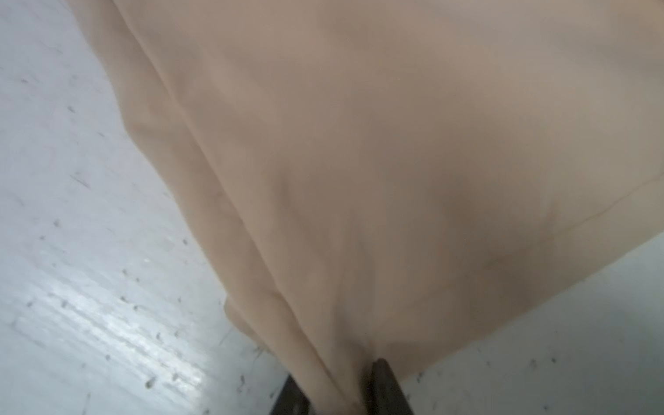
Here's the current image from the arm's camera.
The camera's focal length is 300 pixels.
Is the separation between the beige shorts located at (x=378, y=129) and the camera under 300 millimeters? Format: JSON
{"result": true}
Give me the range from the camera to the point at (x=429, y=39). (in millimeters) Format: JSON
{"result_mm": 109}
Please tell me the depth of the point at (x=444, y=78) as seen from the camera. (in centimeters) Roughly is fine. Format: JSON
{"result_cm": 11}
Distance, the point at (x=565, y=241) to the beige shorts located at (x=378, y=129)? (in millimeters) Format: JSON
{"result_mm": 85}
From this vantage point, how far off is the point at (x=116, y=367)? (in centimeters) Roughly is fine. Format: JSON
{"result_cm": 9}
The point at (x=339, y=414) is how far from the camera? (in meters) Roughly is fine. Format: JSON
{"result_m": 0.09}
